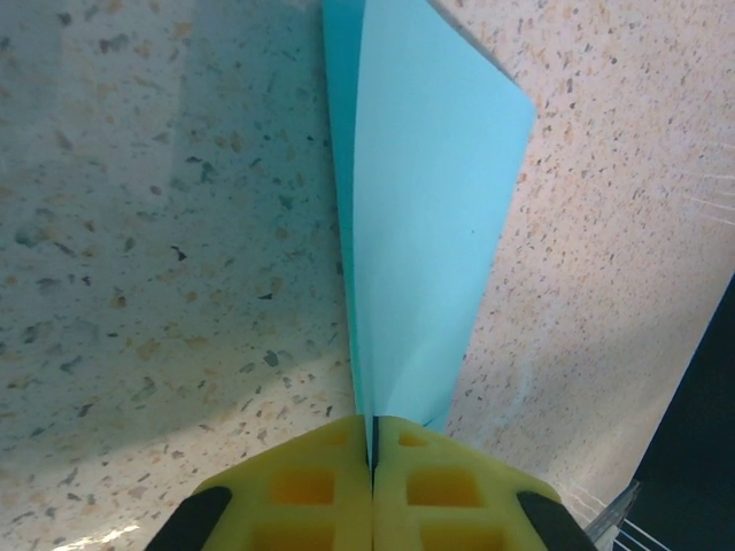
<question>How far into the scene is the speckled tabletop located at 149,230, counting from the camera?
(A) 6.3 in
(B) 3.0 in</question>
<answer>(B)</answer>
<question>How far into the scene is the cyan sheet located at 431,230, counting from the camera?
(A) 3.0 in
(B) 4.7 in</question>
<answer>(B)</answer>
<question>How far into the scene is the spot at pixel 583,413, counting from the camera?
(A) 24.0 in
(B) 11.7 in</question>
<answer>(B)</answer>
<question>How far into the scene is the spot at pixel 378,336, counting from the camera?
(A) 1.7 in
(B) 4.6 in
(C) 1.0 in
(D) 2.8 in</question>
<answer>(B)</answer>
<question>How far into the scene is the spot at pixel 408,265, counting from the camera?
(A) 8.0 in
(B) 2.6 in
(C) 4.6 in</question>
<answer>(C)</answer>
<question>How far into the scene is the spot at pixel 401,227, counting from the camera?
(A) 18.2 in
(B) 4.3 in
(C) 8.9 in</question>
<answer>(B)</answer>
